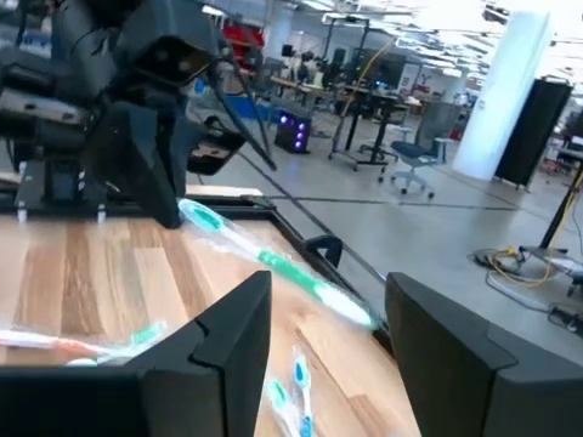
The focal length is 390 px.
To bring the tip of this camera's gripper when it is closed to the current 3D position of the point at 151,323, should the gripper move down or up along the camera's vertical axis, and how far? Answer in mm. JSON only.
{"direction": "down", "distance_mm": 99}

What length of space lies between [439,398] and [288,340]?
1.346 ft

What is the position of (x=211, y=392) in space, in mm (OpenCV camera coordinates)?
(-11, 24, 54)

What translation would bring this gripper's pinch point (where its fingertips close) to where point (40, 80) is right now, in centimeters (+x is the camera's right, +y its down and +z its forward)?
(-15.8, -10.0, 12.1)

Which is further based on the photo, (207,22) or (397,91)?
(397,91)

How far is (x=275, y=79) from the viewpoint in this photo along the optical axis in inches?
215.89

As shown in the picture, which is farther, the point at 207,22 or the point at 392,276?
the point at 207,22

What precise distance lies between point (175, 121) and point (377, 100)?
205.81 inches

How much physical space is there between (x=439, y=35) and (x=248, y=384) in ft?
20.808

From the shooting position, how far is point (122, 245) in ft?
1.899

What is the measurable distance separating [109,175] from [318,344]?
31.9 cm

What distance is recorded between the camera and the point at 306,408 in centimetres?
37.6

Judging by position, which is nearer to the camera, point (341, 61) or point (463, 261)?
point (463, 261)

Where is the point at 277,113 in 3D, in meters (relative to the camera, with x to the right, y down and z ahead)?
(-0.188, -1.431, 5.380)

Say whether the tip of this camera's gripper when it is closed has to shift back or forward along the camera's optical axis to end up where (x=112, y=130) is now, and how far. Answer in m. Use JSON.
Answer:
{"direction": "forward", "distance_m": 0.145}

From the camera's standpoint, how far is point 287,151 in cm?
520.1

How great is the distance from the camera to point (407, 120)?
5.586 m

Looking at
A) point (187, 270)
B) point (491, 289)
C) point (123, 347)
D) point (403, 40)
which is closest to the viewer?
point (123, 347)

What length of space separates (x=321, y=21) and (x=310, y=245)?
5414 mm

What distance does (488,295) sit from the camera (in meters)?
2.677

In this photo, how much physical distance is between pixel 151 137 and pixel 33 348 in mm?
261

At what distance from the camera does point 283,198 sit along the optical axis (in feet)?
11.684

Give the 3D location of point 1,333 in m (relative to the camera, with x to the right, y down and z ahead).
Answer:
(-0.273, 0.108, 0.368)

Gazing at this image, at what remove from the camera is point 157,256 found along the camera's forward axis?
57.4 cm

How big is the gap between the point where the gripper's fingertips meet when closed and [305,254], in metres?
0.568

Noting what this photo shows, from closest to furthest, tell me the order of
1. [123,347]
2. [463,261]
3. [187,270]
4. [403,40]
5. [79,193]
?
[123,347], [187,270], [79,193], [463,261], [403,40]

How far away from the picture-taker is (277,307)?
20.75 inches
